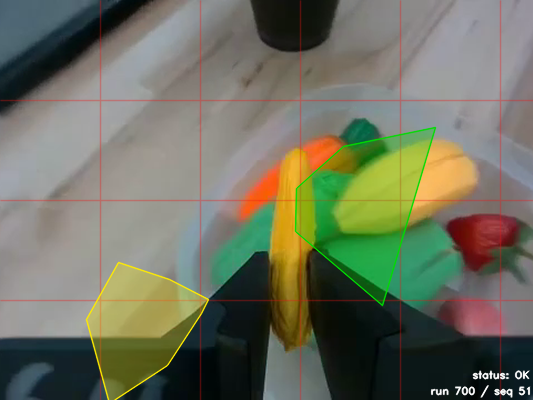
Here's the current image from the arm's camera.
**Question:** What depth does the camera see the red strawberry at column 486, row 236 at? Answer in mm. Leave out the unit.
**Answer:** 178

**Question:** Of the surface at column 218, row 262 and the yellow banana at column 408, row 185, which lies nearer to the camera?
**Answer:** yellow banana at column 408, row 185

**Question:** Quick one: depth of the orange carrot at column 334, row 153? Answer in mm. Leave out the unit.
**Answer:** 191

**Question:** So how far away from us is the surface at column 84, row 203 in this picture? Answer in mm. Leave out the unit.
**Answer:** 233

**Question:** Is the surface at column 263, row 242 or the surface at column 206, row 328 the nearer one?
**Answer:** surface at column 206, row 328

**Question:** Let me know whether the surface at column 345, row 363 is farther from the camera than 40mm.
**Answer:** Yes.

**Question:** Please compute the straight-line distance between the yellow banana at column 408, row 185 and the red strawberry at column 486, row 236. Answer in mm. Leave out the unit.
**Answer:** 64

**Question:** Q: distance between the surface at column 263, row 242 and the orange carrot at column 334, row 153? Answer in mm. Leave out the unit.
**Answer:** 64

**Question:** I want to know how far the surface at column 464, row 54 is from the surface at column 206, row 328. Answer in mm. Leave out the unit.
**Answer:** 320

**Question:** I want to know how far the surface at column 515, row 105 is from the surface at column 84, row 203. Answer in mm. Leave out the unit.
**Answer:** 310

